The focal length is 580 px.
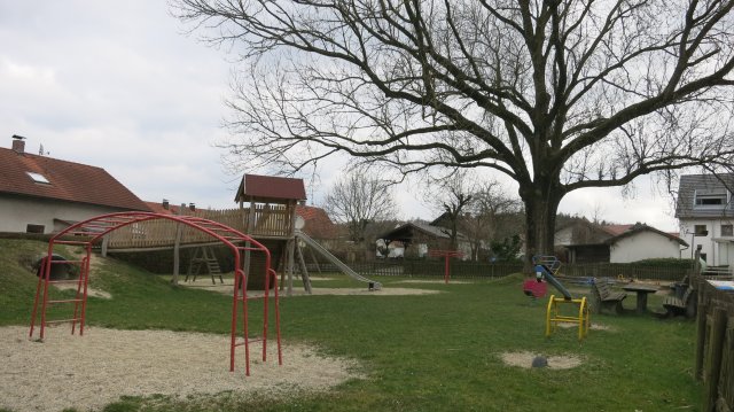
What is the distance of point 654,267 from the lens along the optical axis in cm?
3581

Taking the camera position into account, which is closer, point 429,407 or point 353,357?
point 429,407

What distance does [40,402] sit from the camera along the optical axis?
580 cm

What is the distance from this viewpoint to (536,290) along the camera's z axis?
1520 centimetres

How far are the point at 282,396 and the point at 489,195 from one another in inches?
1919

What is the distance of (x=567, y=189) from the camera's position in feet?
82.2

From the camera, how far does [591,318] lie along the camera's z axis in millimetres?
13898

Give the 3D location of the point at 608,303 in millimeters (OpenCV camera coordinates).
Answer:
(6215, 2510, 15047)

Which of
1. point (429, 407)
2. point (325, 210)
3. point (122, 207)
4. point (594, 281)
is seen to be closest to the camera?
point (429, 407)

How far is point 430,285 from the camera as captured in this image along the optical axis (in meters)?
28.6

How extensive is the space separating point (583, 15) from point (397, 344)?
53.8ft

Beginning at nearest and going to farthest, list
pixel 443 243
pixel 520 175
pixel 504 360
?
1. pixel 504 360
2. pixel 520 175
3. pixel 443 243

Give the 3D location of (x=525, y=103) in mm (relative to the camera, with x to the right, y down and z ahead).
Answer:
(6548, -4208, 24094)

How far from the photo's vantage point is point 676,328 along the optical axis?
12531mm

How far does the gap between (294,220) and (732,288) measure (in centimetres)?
1365

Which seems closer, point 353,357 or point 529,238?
point 353,357

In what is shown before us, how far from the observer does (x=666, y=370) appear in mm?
8078

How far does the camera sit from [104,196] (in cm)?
3303

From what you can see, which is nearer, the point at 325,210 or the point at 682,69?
the point at 682,69

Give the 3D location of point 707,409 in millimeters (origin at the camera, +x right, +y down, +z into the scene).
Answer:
(3268, 1951, 5617)

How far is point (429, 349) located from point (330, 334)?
2.40 metres

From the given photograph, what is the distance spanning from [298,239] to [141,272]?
5792 mm

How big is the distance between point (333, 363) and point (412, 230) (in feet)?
148
